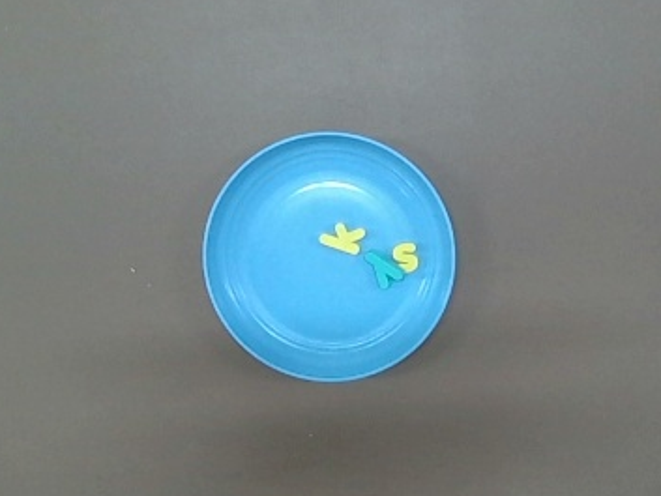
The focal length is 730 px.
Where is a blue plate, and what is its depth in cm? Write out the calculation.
Location: (276, 287)
Opposite edges: (203, 258), (455, 258)
Span in pixels = 455 - 203 = 252 px
Physical span ~ 19.8 cm
Distance = focal length * physical span / span in pixels = 730 * 19.8 / 252 = 57.4 cm
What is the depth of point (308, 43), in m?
0.563
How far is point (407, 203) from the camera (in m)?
0.572
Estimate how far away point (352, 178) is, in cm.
57.2
